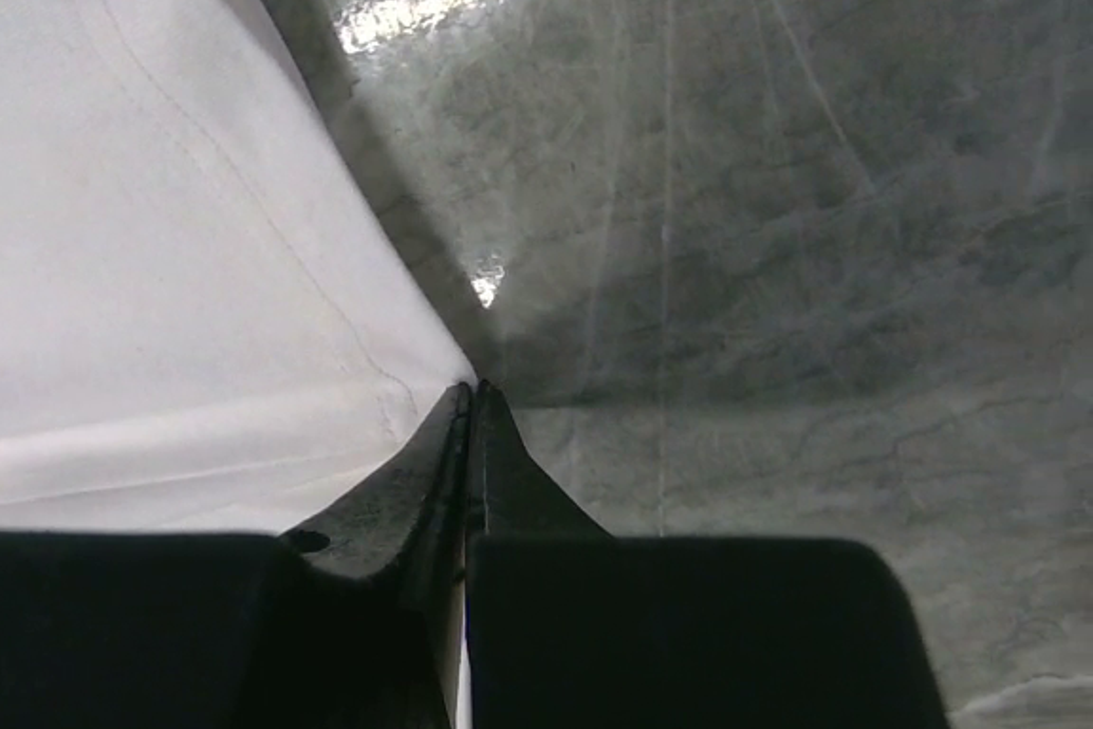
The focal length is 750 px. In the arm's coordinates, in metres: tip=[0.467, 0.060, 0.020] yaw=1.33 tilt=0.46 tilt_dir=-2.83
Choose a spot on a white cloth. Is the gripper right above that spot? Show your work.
White cloth: at (154, 321)
Where the gripper would land: (477, 399)
Offset right in the image ≈ -0.070 m
Offset up in the image ≈ 0.011 m
Image right, in the arm's axes = (cos(yaw), sin(yaw)) = (cos(1.33), sin(1.33)) = (0.238, 0.971)
Image up, in the arm's axes = (-sin(yaw), cos(yaw)) = (-0.971, 0.238)
Move = offset right × image right + offset up × image up = -0.070 × (0.238, 0.971) + 0.011 × (-0.971, 0.238) = (-0.027, -0.065) m
Goal = tip + move = (0.467, 0.060) + (-0.027, -0.065) = (0.440, -0.005) m
Length of the move = √((-0.027)² + (-0.065)²) = 0.070 m
Lined up (within 0.02 m)? 0.070 ≥ 0.02, so no
